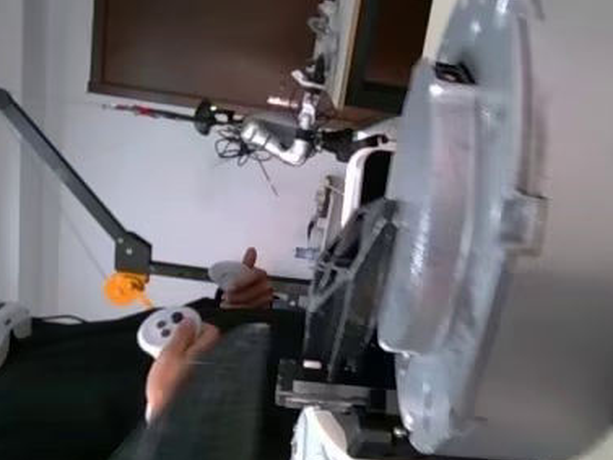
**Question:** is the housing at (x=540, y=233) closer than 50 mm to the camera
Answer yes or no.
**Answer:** no

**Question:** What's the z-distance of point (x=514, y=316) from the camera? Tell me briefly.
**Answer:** Somewhere near 74 mm.

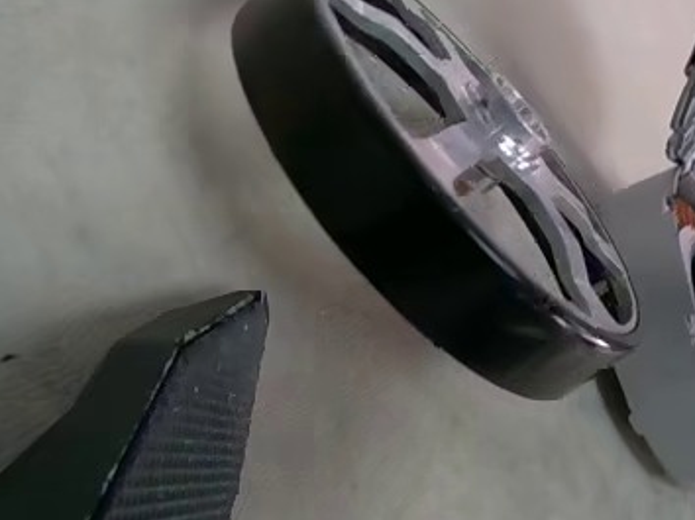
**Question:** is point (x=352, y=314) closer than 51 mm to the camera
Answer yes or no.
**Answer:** no

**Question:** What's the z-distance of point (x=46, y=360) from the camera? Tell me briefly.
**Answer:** Somewhere near 90 mm.

